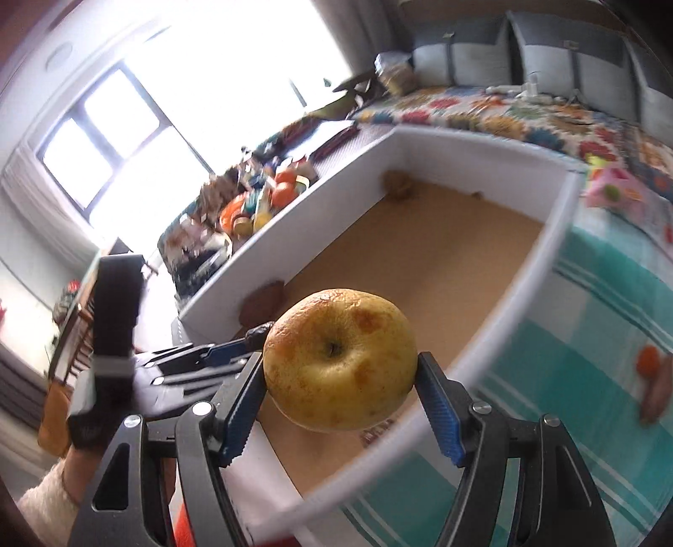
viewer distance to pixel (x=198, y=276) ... 22.7 in.
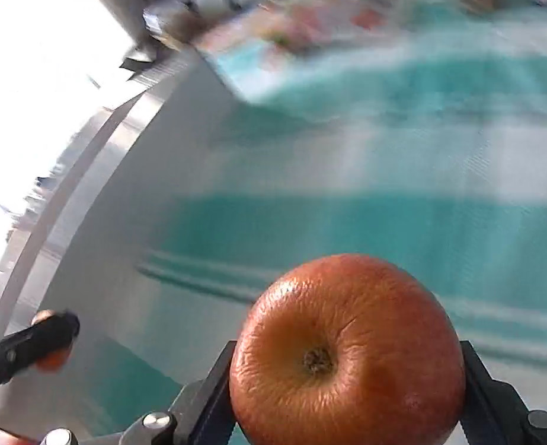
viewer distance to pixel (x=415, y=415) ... 2.6 in.
